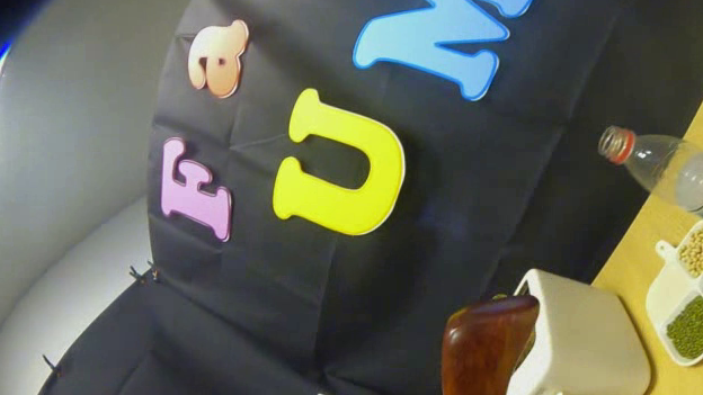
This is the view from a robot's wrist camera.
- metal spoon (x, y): not found
